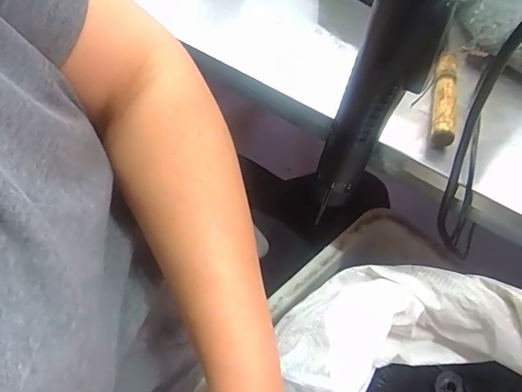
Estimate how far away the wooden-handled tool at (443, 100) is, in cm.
32.5
